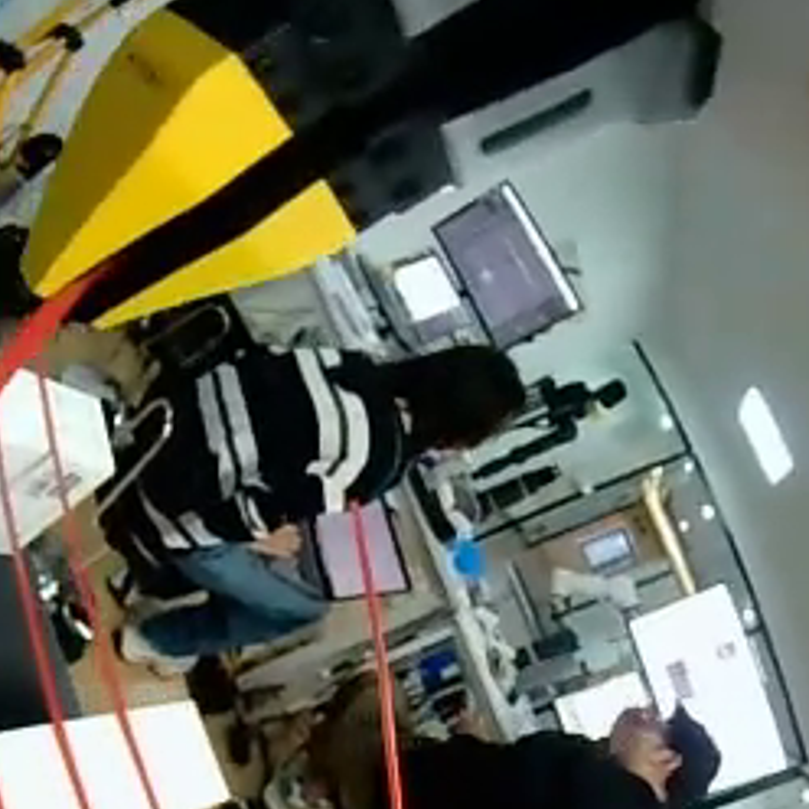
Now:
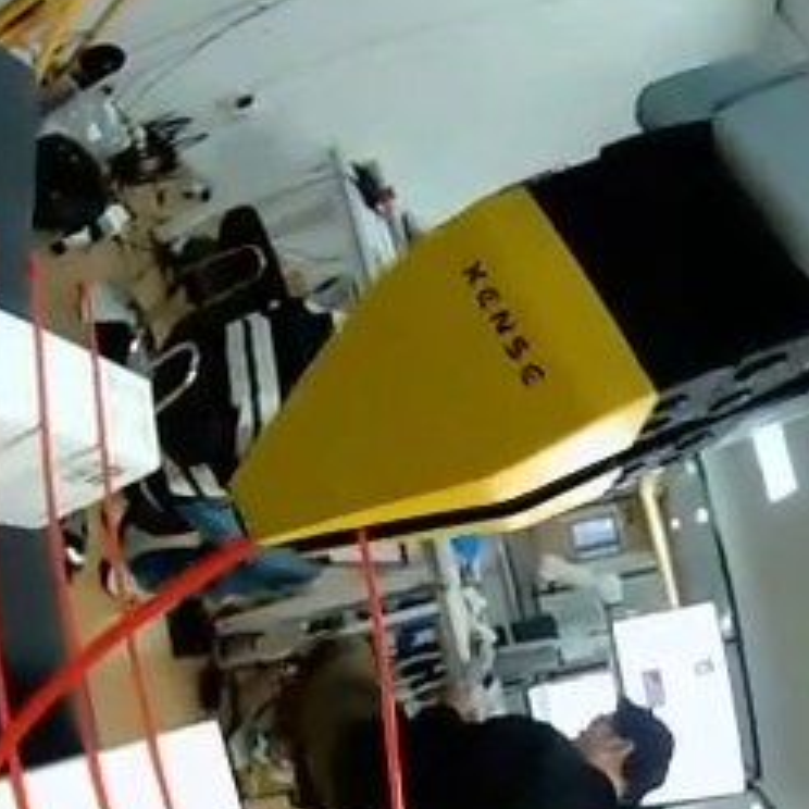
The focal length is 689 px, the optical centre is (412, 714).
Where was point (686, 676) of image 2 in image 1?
[709, 663]
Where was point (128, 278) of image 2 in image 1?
[103, 358]
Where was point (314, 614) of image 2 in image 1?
[332, 658]
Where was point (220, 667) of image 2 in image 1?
[246, 721]
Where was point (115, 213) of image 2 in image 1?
hidden
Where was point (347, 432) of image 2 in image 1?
[81, 187]
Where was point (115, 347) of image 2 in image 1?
hidden
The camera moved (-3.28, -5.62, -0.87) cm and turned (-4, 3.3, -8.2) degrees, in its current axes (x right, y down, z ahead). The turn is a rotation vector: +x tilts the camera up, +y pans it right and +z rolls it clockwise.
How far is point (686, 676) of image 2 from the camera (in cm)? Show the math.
Match in image 1: (709, 663)
Lens distortion: too large to triangulate
Depth ≈ 202.8 cm
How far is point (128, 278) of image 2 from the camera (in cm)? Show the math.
Match in image 1: (103, 358)
Lens distortion: too large to triangulate
Depth ≈ 178.4 cm
